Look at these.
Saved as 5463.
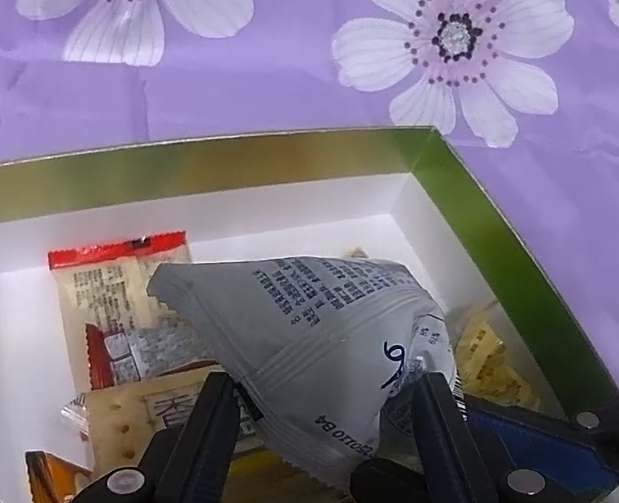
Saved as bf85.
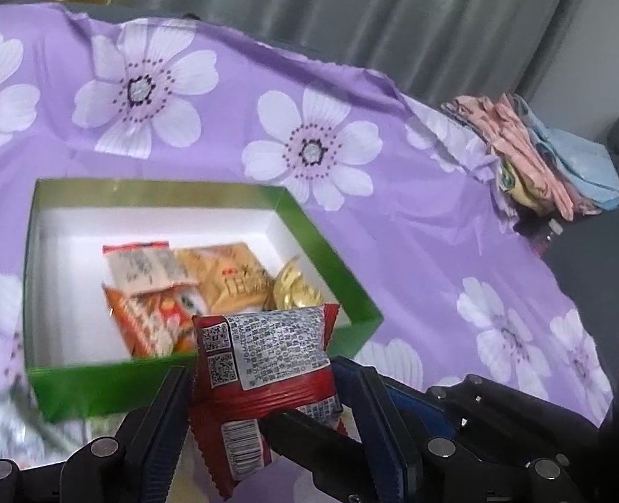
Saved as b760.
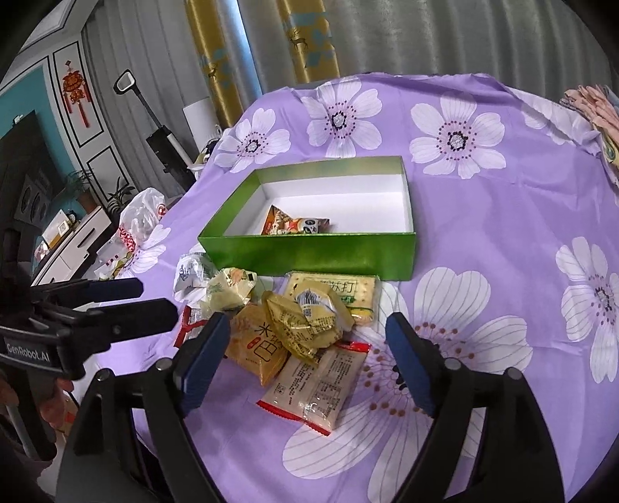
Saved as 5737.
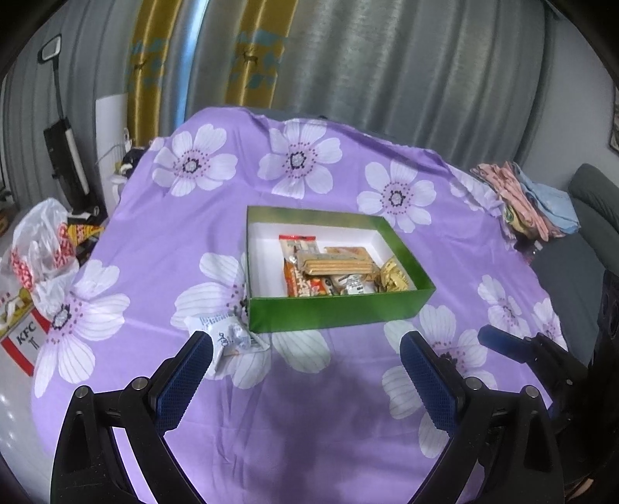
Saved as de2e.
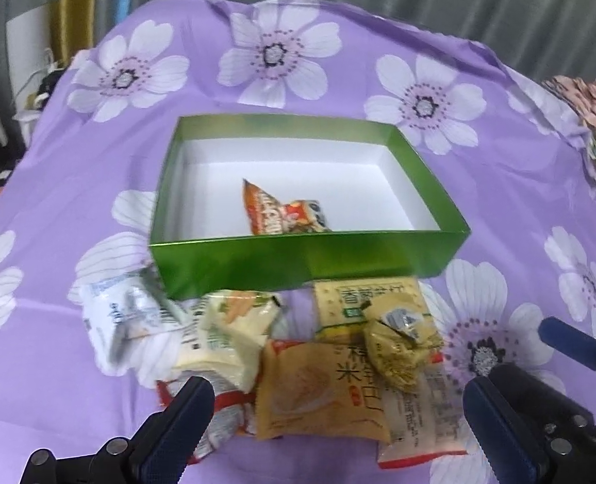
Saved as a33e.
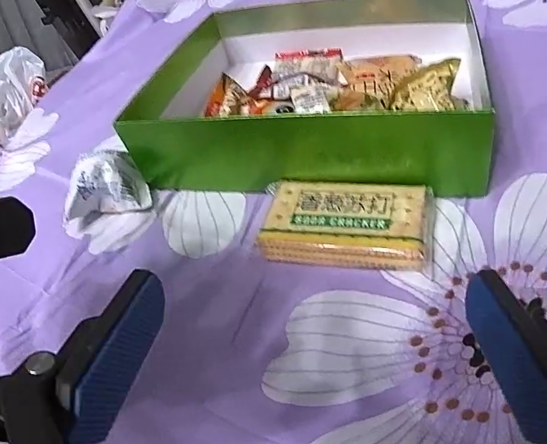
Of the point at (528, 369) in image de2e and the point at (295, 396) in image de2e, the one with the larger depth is the point at (528, 369) in image de2e.
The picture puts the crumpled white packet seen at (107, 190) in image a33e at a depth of 326 mm.
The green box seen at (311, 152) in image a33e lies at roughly 267 mm from the camera.
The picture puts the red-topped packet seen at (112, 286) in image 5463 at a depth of 219 mm.
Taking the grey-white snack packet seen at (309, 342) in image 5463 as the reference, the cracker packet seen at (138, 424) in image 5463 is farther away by 41 mm.
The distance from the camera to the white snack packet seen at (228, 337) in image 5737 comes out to 234 mm.
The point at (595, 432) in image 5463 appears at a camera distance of 112 mm.
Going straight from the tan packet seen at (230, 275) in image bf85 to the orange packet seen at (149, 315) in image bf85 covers 95 mm.
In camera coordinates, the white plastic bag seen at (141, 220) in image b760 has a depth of 732 mm.
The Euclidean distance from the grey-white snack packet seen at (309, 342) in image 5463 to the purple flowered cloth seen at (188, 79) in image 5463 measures 314 mm.
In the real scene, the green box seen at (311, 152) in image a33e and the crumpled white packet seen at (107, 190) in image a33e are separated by 171 mm, point to point.
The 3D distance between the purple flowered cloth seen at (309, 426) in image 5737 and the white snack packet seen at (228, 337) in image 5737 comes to 129 mm.
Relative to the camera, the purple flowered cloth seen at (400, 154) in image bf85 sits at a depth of 652 mm.
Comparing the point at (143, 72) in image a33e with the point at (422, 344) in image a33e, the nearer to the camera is the point at (422, 344) in image a33e.
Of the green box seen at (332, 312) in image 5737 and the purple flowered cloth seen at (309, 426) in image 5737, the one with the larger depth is the green box.
